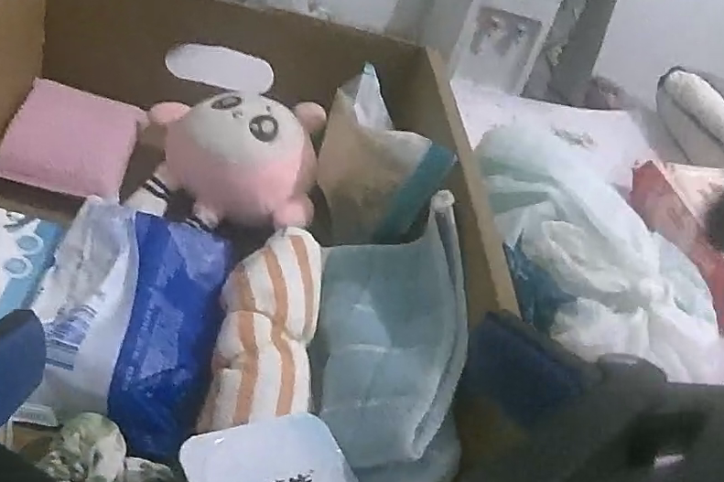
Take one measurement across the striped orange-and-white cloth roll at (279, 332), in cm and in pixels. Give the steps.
Real size ≈ 4.5 cm
Endpoints: (221, 328), (314, 335)
Size in the image = √((314 - 221)² + (335 - 328)²) = 93 px
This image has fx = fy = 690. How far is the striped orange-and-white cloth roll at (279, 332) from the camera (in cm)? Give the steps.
Depth = focal length × real size / size in the image = 690 × 4.5 / 93 = 33.4 cm
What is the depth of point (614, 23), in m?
1.923
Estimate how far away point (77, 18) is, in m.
0.480
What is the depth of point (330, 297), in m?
0.342
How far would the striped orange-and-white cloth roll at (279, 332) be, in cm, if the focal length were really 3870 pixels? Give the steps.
Depth = focal length × real size / size in the image = 3870 × 4.5 / 93 = 187.3 cm
